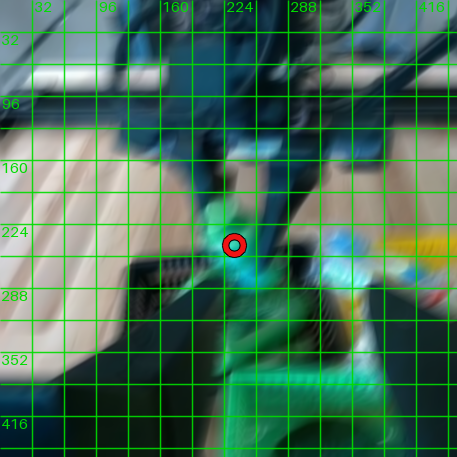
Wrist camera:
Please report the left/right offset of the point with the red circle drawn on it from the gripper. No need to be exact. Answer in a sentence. For the fingers to line up with the point with the red circle drawn on it, the hand should shift 26 millimetres to the left.
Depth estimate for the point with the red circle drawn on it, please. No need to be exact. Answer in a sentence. The estimated depth of the point with the red circle drawn on it from the camera is 257 millimetres.
